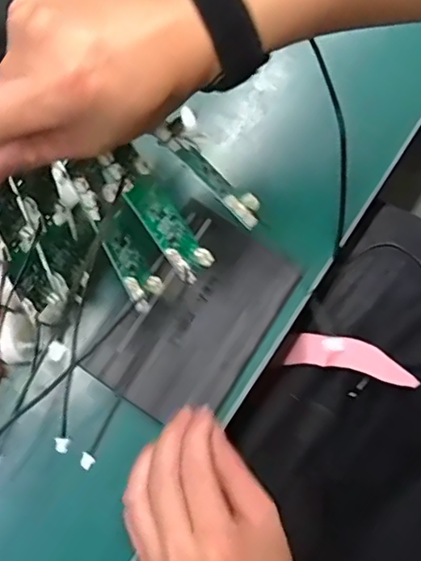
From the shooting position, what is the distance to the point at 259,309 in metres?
0.412

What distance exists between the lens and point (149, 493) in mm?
331

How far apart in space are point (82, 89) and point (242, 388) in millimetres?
248

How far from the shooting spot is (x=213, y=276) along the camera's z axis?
0.409 metres

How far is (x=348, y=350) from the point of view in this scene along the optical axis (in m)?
0.504

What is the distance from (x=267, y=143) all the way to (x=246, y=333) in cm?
16.3

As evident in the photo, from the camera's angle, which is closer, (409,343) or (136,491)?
(136,491)

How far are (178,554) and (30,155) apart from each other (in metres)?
0.232

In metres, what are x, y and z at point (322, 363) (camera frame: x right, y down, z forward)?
(0.097, 0.073, 0.504)

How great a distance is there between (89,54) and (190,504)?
24.8cm

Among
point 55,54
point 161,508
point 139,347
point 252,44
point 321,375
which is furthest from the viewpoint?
point 321,375

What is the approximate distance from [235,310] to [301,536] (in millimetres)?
187

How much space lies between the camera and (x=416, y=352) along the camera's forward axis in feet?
1.688

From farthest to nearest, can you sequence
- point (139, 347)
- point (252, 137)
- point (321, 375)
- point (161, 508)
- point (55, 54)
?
1. point (321, 375)
2. point (252, 137)
3. point (139, 347)
4. point (161, 508)
5. point (55, 54)

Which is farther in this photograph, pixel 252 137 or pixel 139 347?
pixel 252 137

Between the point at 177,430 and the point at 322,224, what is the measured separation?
21.5 cm

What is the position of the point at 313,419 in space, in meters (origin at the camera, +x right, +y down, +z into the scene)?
(0.087, 0.119, 0.492)

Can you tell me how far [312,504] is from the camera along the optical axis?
0.477 metres

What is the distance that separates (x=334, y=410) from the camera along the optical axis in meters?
0.495

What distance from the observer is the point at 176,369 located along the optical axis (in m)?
0.385

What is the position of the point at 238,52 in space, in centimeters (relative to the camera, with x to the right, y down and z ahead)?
(1.3, -11.1, 26.7)

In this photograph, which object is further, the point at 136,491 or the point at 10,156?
the point at 136,491

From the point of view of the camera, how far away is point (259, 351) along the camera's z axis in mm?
407
